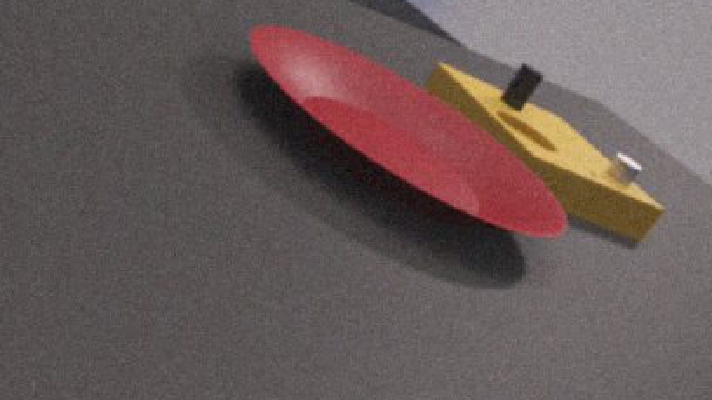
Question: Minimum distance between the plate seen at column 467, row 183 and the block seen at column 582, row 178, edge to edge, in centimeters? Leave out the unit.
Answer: 1.9

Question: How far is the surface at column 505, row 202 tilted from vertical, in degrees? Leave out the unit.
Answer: 65

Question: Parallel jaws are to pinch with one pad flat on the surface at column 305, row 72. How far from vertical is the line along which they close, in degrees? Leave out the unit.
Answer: 26

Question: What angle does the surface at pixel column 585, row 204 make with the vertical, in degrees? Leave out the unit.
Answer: 0

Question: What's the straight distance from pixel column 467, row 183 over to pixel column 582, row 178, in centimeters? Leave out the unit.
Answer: 11.3

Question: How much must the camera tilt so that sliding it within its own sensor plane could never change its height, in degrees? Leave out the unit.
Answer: 72

